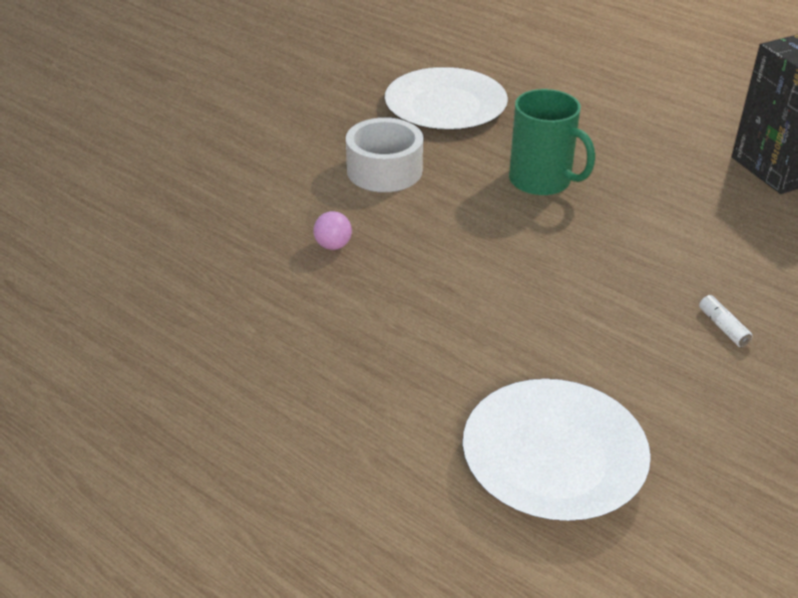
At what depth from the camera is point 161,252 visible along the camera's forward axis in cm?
116.4

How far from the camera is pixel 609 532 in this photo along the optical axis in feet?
2.863

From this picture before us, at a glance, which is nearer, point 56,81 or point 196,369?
point 196,369

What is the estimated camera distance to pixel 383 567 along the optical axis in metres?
0.845

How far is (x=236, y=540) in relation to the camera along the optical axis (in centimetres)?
86.5

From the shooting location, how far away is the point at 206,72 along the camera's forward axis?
1.487 m

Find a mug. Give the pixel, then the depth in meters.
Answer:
(547, 143), 1.205 meters

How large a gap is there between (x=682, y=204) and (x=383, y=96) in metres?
0.447

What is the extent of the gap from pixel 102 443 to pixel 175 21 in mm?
879

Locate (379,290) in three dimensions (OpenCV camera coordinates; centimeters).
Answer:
(-2.1, -0.9, 111.5)

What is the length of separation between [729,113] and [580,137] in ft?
1.071

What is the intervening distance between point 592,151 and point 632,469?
0.435 meters

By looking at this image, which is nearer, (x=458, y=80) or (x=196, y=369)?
(x=196, y=369)

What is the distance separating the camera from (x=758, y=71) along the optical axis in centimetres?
123.1

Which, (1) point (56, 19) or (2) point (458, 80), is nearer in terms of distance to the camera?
(2) point (458, 80)

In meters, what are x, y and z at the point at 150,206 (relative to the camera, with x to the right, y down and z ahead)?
(-0.298, -0.111, 1.232)

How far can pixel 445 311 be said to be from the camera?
1.089 meters

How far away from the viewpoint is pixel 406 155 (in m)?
1.234
